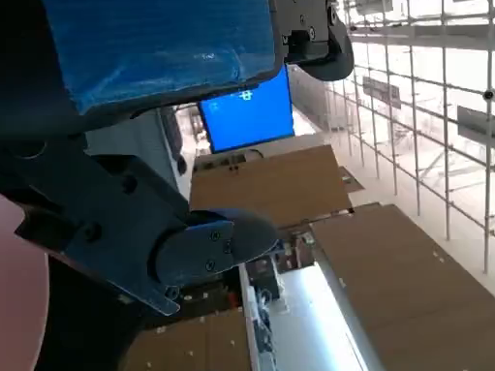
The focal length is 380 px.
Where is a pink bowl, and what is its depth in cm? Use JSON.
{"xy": [4, 301], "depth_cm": 28.6}
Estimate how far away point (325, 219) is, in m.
3.49
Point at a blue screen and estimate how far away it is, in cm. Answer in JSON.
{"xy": [248, 119], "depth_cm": 138.8}
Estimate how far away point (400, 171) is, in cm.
426.3
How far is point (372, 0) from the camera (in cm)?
397.7
